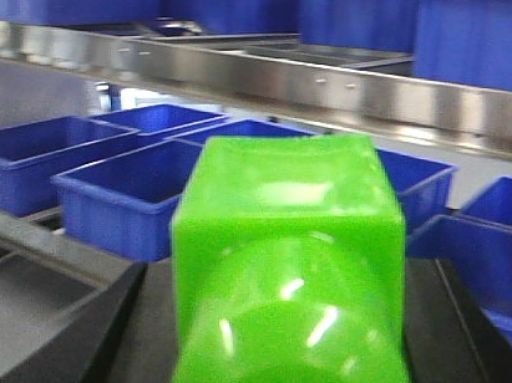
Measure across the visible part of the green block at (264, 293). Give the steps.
Physical size ≈ 3.4 cm
Opposite edges: (175, 293), (404, 293)
Size in the image = 404 - 175 = 229 px
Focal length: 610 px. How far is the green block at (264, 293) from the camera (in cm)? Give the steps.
Distance from the camera = focal length × physical size / size in the image = 610 × 3.4 / 229 = 9.1 cm
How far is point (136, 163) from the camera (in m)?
1.763
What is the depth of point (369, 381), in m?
0.077
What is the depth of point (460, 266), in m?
1.489
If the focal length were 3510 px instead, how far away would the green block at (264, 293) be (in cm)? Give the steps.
Distance from the camera = focal length × physical size / size in the image = 3510 × 3.4 / 229 = 52.1 cm
